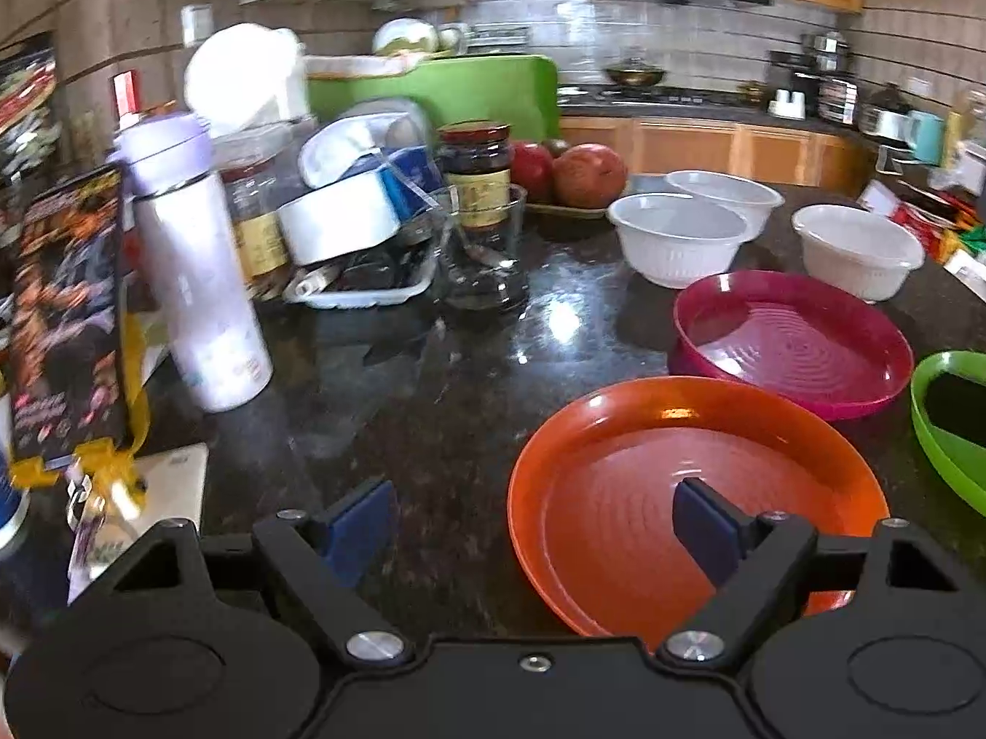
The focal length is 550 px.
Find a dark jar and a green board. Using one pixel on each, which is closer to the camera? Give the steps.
Dark jar: at (473, 156), depth ~ 44.9 cm
Green board: at (514, 90), depth ~ 67.3 cm
Depths: 44.9 < 67.3
Closer: dark jar
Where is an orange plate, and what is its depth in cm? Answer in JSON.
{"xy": [595, 477], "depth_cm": 27.1}
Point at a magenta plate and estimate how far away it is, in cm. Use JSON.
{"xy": [801, 340], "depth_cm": 38.3}
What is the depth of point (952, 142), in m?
1.582
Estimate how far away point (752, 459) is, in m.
0.279
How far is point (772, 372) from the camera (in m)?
0.350
